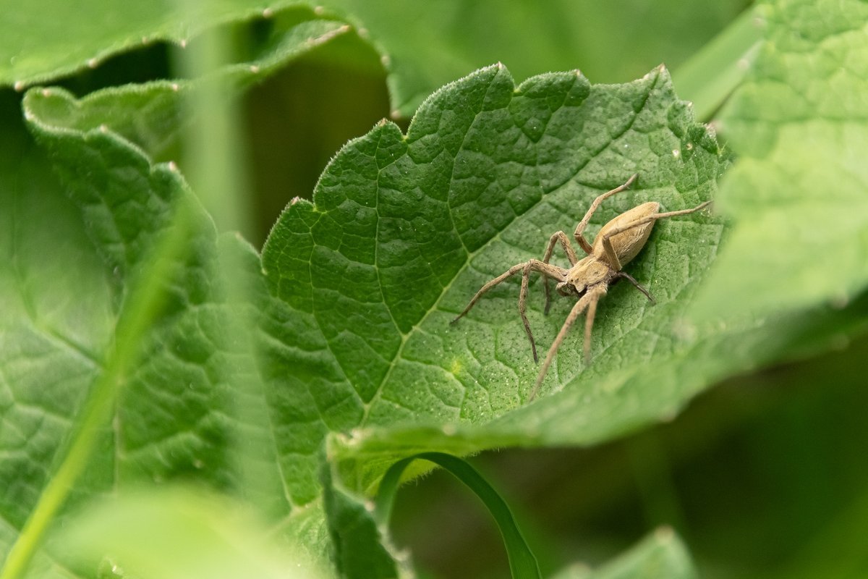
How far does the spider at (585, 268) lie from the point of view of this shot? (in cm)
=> Approximately 13 cm.
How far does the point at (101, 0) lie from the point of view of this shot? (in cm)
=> Approximately 15 cm.
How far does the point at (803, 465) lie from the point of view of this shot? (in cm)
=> Approximately 16 cm.
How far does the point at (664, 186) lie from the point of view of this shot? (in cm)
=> Approximately 12 cm.
